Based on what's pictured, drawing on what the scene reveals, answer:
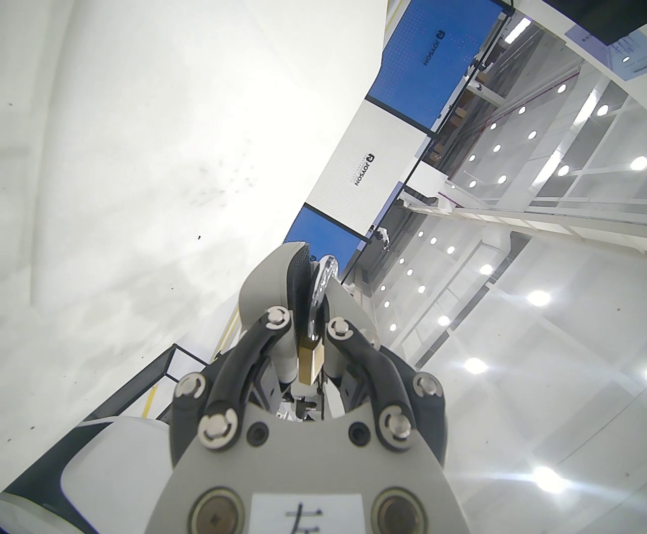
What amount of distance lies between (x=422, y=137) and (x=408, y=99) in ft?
1.563

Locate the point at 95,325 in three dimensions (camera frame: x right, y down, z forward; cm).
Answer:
(-17.5, 4.6, 18.3)

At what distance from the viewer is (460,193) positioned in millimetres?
8192

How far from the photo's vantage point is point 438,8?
8.105 ft

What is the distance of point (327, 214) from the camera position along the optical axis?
3.459 metres

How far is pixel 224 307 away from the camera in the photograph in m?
3.378

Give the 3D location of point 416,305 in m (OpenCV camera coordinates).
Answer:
(3.807, 1.391, 9.029)

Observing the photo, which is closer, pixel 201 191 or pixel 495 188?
pixel 201 191

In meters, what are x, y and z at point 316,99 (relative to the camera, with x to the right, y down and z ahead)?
(0.002, -0.223, 0.313)

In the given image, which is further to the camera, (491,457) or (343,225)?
(491,457)

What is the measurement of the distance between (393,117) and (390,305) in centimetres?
837.5

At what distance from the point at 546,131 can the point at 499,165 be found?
1.503 metres

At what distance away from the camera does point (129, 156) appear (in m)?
0.127

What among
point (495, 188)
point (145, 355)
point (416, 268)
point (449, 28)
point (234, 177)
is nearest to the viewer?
point (234, 177)

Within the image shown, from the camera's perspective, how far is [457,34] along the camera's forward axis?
250.4 centimetres

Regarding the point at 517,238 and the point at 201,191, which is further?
the point at 517,238

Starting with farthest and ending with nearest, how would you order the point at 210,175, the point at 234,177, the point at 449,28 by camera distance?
the point at 449,28, the point at 234,177, the point at 210,175

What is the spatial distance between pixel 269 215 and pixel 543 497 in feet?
25.843

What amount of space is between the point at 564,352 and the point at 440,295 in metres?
3.749

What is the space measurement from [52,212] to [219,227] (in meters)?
0.173

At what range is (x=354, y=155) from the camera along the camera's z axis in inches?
124.46

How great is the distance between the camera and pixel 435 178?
8.309 metres

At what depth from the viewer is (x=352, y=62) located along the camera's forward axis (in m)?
0.350
